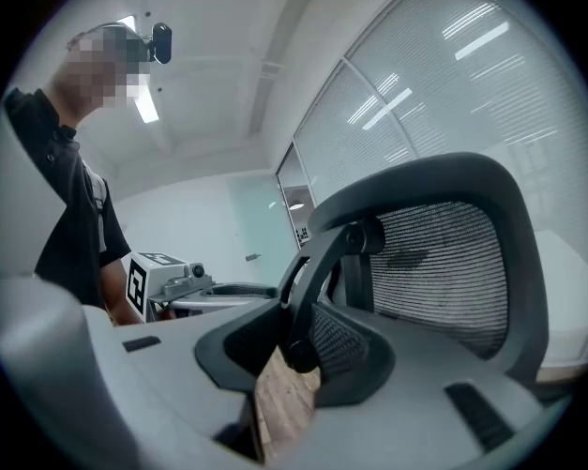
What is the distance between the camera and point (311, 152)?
Approximately 1.441 m
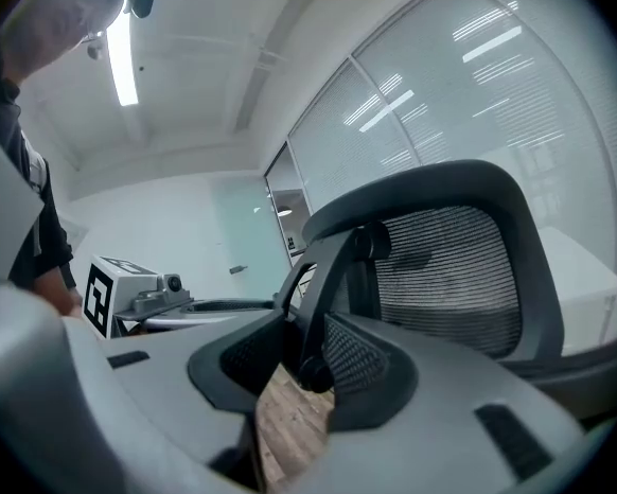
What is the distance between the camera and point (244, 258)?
Approximately 2.149 m
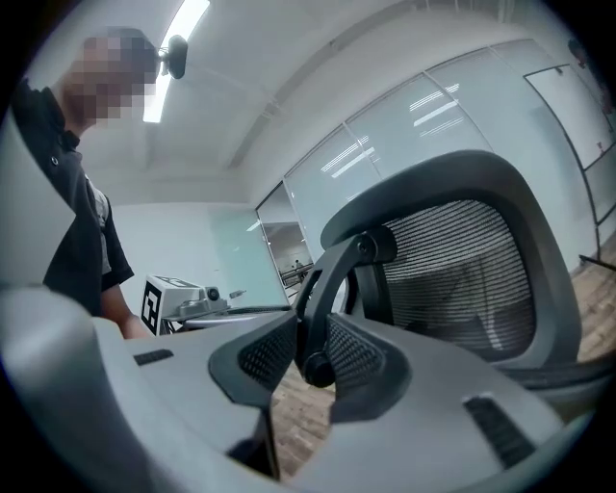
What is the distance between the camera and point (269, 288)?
Approximately 2.271 m
